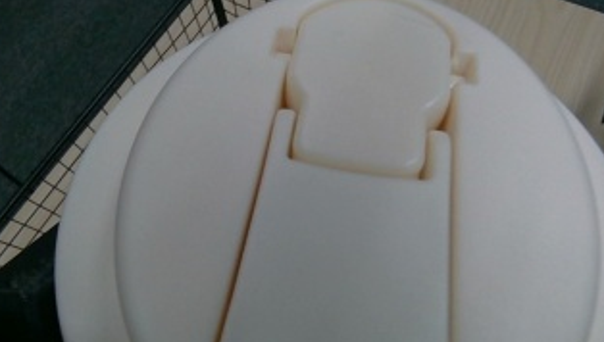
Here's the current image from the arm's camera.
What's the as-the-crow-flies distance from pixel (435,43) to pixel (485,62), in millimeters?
9 mm.
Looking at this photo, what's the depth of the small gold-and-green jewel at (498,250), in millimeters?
I can't find the small gold-and-green jewel in this picture.
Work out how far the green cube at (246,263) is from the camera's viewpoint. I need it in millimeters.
I don't see the green cube anywhere in the frame.
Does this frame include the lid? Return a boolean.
True
